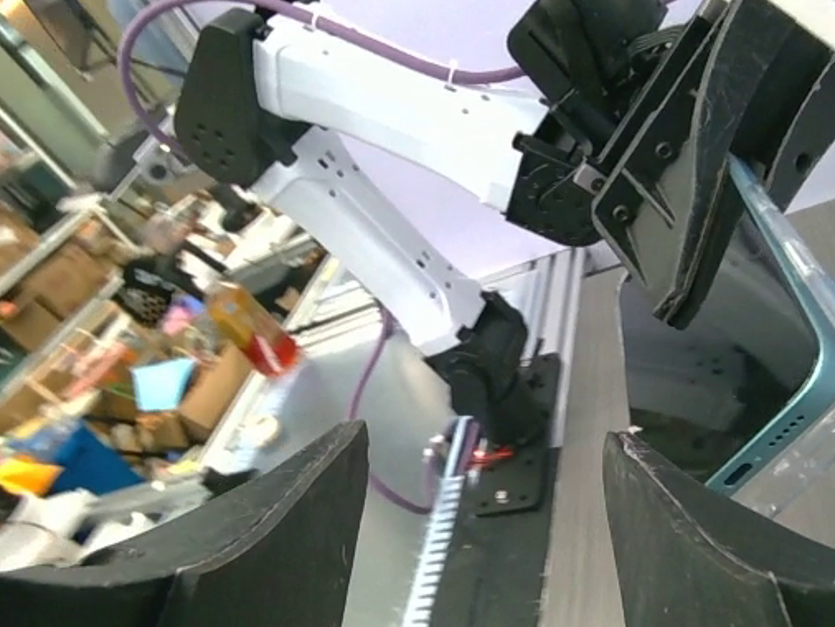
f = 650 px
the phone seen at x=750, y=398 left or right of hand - right
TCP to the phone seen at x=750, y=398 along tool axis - 19 mm
